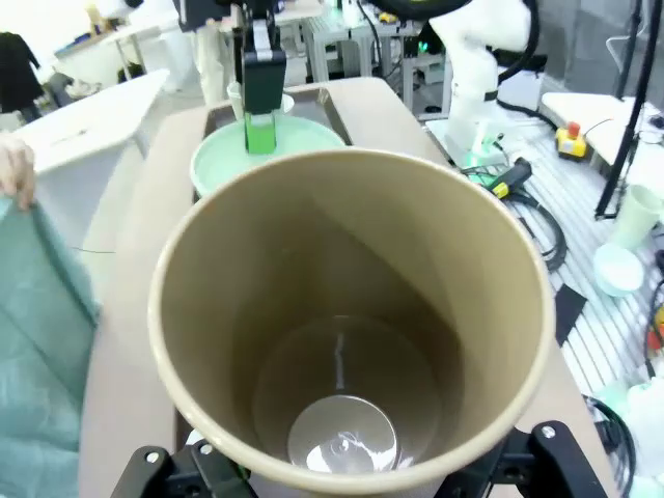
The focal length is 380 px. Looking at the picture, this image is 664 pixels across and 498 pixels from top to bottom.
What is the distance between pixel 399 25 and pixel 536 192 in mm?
1710

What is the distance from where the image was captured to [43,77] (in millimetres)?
3551

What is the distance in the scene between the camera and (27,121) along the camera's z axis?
3411 millimetres

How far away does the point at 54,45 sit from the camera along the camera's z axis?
10.976 feet

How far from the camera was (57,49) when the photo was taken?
3.325m

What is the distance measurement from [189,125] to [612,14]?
3686 mm

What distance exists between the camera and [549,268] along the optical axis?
2.050 ft

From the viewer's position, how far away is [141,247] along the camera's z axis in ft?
1.849

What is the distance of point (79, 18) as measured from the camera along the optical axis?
3176 mm

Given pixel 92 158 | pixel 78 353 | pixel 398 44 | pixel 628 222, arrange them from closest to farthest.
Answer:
pixel 78 353, pixel 628 222, pixel 92 158, pixel 398 44

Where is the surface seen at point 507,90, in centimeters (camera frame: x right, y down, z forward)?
(111.1, -103.7, 203.4)

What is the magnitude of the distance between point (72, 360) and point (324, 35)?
2.148 metres

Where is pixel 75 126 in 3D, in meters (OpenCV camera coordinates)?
(-0.903, -0.457, 1.057)

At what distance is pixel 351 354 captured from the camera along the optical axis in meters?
0.173

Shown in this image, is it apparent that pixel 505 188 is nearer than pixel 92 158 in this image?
Yes

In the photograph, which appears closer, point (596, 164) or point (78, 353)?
point (78, 353)

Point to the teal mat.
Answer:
[42,354]

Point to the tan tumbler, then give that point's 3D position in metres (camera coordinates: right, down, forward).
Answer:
(348, 332), at (0.008, 0.036, 0.172)

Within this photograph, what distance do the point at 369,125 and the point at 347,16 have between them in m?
1.766
